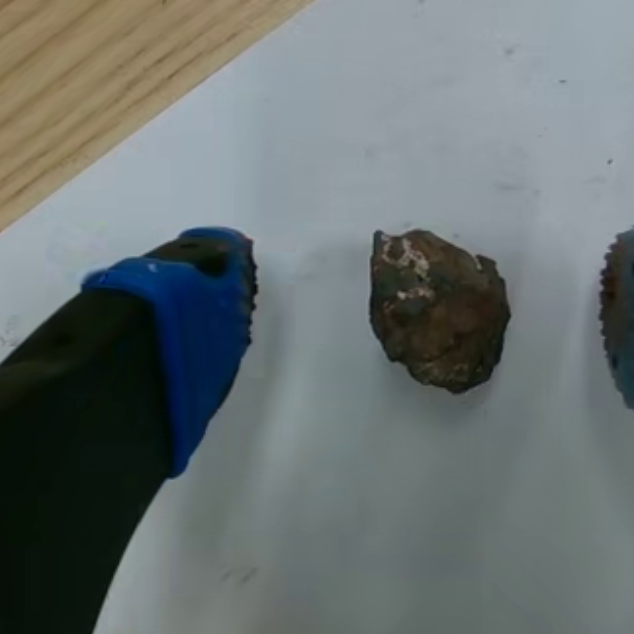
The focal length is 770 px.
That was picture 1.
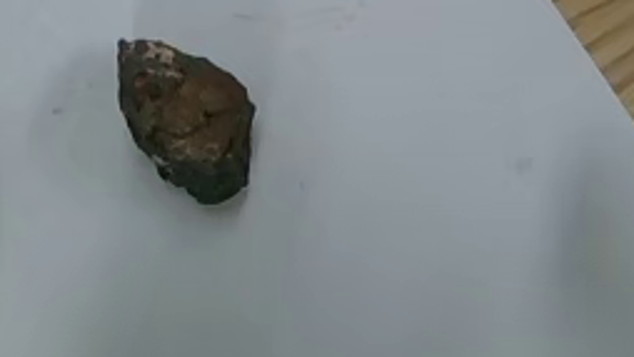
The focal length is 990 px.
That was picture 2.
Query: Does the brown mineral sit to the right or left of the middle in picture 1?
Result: right
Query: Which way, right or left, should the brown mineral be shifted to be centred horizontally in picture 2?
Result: right
